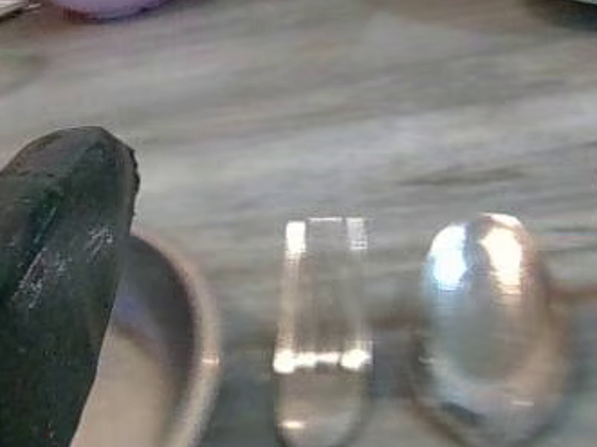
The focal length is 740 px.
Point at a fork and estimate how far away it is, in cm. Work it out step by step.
Position in the image: (321, 361)
Edge pixels: (276, 385), (368, 385)
Apparent size = 368 - 276 = 92 px
True size ≈ 2.5 cm
Depth = focal length × true size / apparent size = 740 × 2.5 / 92 = 20.1 cm
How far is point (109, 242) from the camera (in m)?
0.088
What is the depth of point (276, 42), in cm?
44.7
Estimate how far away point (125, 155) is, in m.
0.097
